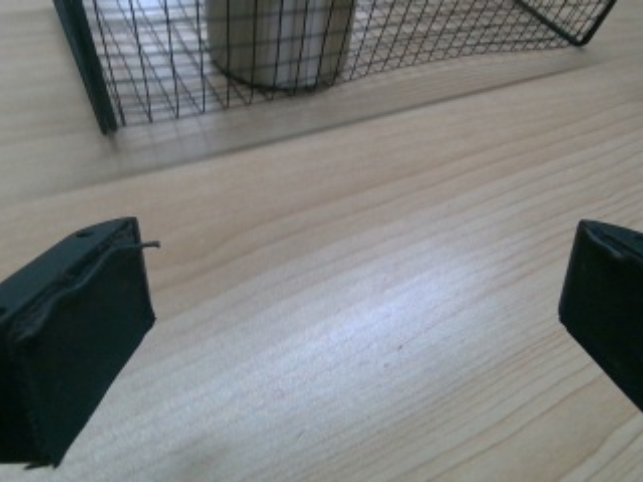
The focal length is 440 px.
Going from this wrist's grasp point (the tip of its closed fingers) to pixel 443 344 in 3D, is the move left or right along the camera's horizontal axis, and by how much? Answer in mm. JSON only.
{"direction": "right", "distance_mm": 36}

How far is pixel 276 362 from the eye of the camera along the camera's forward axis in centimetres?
15.8

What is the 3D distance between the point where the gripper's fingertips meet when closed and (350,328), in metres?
0.062

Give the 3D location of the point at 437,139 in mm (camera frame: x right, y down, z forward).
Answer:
(65, -57, 245)

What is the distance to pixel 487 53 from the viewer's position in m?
0.311

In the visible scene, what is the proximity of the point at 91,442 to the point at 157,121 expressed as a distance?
0.502 ft

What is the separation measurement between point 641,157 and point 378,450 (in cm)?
24.5

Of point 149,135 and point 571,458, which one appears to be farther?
point 149,135

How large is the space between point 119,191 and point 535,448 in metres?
0.195

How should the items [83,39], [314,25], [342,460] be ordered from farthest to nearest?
[314,25] → [83,39] → [342,460]

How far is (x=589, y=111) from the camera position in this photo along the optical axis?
0.935 feet

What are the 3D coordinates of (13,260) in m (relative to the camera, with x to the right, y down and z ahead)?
(-0.119, 0.007, 0.169)

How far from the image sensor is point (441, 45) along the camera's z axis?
0.310 m

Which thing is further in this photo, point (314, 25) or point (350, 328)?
point (314, 25)

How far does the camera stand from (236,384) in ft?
0.497

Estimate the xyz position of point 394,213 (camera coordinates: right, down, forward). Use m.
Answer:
(0.035, -0.013, 0.208)

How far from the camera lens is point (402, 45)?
0.301 meters

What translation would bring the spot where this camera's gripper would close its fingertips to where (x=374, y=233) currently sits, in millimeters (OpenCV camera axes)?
(13, -11, 85)

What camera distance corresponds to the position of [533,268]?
0.199 m

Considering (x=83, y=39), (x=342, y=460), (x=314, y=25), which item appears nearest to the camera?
(x=342, y=460)

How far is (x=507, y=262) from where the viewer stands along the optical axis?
0.653ft

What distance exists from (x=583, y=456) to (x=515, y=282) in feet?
0.235

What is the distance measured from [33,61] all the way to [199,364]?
20.3 cm

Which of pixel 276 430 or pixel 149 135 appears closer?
pixel 276 430

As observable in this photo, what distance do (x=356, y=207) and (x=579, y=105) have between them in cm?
19.1

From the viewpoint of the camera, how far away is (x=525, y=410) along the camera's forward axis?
0.158 metres

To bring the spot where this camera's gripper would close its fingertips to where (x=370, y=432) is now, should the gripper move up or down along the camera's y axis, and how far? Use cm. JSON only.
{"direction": "down", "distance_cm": 5.8}
